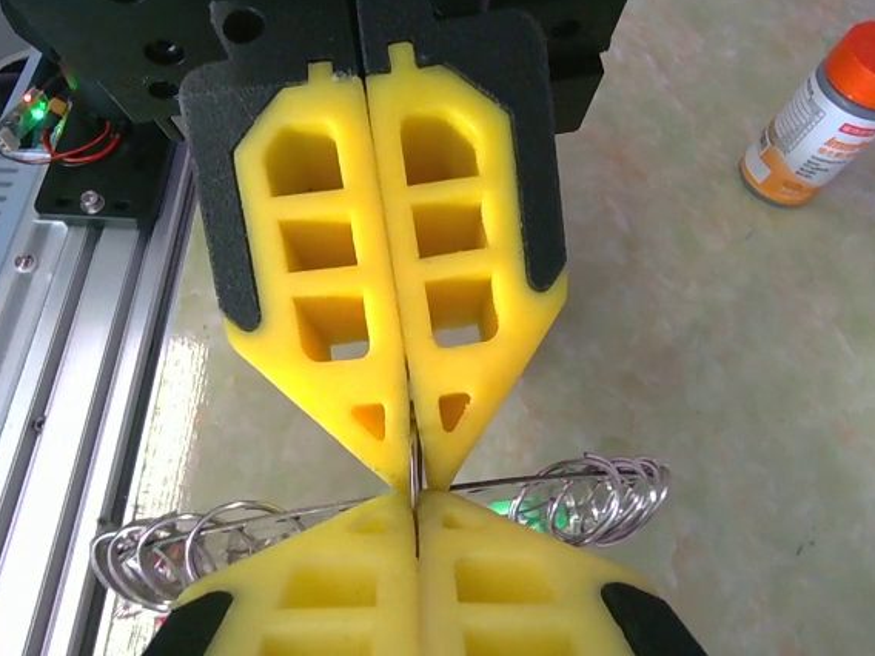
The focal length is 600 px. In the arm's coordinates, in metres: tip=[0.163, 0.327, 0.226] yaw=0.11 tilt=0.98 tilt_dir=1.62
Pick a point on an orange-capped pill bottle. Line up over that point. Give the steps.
Orange-capped pill bottle: pixel (840, 110)
Spot straight below the gripper: (372, 606)
Error right in the picture ≈ 0.256 m
Error up in the picture ≈ 0.237 m
Picture right, in the arm's axes = (cos(yaw), sin(yaw)) = (cos(0.11), sin(0.11)) = (0.994, 0.110)
Picture up, in the arm's axes = (-sin(yaw), cos(yaw)) = (-0.110, 0.994)
Move = error right × picture right + error up × picture up = 0.256 × (0.994, 0.110) + 0.237 × (-0.110, 0.994) = (0.228, 0.264) m
Target = tip + move = (0.163, 0.327) + (0.228, 0.264) = (0.391, 0.591) m
Distance to move = √(0.228² + 0.264²) = 0.349 m
Lined up before the move (within 0.02 m)? 0.349 ≥ 0.02, so no
